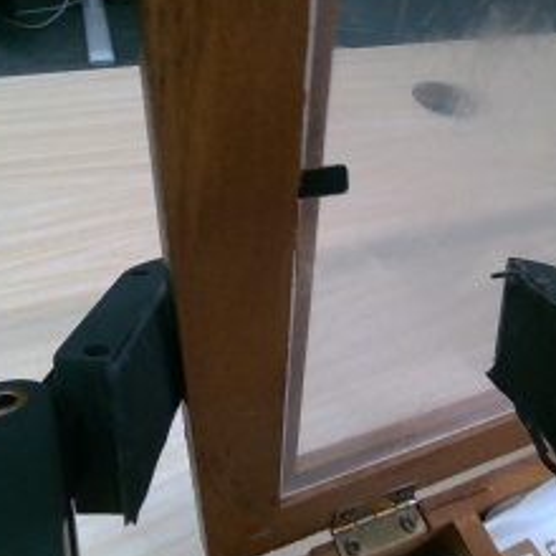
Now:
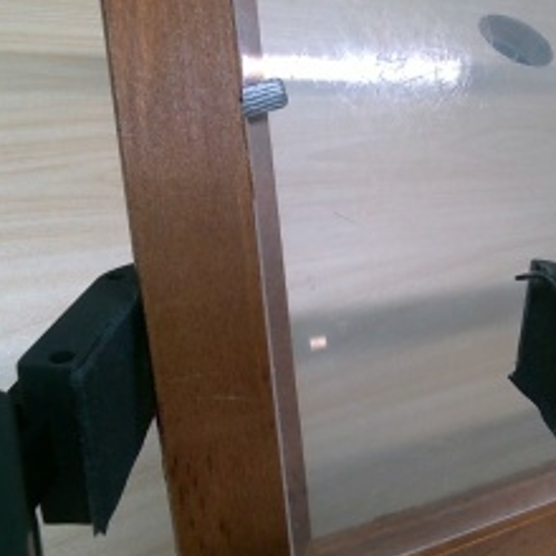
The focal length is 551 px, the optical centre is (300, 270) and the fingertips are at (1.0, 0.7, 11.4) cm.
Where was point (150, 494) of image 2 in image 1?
[174, 471]
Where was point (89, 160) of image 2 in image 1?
[104, 242]
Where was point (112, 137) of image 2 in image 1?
[122, 222]
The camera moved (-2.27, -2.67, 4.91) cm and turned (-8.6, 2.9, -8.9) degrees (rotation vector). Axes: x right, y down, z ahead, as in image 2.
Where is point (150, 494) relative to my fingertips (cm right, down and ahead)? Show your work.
Match in image 1: (174, 471)
Lens distortion: small
Corrected for the turn = (174, 471) rotated by (8.6, -2.9, 8.9) degrees = (127, 361)
Disparity in y = 361 - 494 = -133 px
Pixels from centre = 361 - 270 = 91 px
Depth = (focal length × move down - pixels from centre × move ahead) / disparity = (551 × (-2.67) - 91 × 4.91) / (-133) = (-1471.17 - 446.81) / (-133) = -1917.98 / (-133) = 14.4 cm
Right of the camera = (x - centre x) × depth / focal length = (150 - 300) × 14.4 / 551 = -3.9 cm
Down from the camera = (y - centre y) × depth / focal length = (494 - 270) × 14.4 / 551 = 5.9 cm
Offset = (right, down, depth) - fingertips = (-3.9, 5.9, 14.4) - (1.0, 0.7, 11.4) = (-4.9, 5.2, 3.0) cm
Between the fingers? no
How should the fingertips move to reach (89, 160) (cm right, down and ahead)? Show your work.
Match in image 1: (104, 242)
Lens distortion: small
Corrected for the turn = (104, 242) rotated by (8.6, -2.9, 8.9) degrees = (81, 123)
Disparity in y = 123 - 160 = -37 px
Pixels from centre = 123 - 270 = -147 px
Depth = (focal length × move down - pixels from centre × move ahead) / disparity = (551 × (-2.67) - (-147) × 4.91) / (-37) = (-1471.17 - (-721.77)) / (-37) = -749.4 / (-37) = 20.3 cm
Right of the camera = (x - centre x) × depth / focal length = (89 - 300) × 20.3 / 551 = -7.8 cm
Down from the camera = (y - centre y) × depth / focal length = (160 - 270) × 20.3 / 551 = -4.1 cm
Offset = (right, down, depth) - fingertips = (-7.8, -4.1, 20.3) - (1.0, 0.7, 11.4) = (-8.8, -4.8, 8.9) cm
Between the fingers? no
